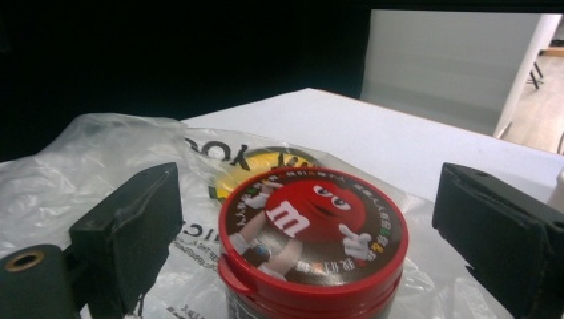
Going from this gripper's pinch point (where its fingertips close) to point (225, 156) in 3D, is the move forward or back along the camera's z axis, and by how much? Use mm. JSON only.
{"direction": "forward", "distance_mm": 135}

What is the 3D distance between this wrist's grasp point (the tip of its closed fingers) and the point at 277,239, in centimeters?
3.1

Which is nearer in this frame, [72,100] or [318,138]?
[318,138]

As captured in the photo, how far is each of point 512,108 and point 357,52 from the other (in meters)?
1.08

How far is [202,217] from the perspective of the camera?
7.91 inches

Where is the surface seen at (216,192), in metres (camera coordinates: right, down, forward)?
(-0.052, 0.026, 0.231)

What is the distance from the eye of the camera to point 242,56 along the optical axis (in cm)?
113.2

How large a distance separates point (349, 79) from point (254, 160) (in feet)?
4.08

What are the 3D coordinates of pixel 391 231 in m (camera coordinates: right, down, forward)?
(0.035, 0.023, 0.092)

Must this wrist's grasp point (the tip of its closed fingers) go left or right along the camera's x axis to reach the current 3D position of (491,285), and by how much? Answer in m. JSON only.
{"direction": "right", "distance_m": 0.045}

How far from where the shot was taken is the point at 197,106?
105.9cm

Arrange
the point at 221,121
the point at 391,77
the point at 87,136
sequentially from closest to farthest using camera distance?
the point at 87,136
the point at 221,121
the point at 391,77

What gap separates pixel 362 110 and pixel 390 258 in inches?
14.17

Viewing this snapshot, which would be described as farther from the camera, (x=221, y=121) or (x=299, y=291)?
(x=221, y=121)

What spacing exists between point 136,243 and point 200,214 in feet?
0.47

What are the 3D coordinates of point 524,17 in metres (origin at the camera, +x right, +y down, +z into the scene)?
(1.023, -0.597, 1.204)

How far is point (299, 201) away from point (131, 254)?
5.6 centimetres

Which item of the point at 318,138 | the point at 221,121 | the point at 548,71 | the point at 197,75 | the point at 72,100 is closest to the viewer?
the point at 318,138

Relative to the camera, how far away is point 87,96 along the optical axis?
0.79 metres

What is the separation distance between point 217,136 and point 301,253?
0.609ft

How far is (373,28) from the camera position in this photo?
1.65 m

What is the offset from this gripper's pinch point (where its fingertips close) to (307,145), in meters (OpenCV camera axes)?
(0.021, -0.024, 0.204)

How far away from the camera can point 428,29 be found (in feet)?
4.78

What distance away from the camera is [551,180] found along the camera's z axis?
0.26 meters

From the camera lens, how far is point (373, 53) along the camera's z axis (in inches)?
66.97

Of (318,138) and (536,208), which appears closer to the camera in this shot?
(536,208)

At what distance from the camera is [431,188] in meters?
0.25
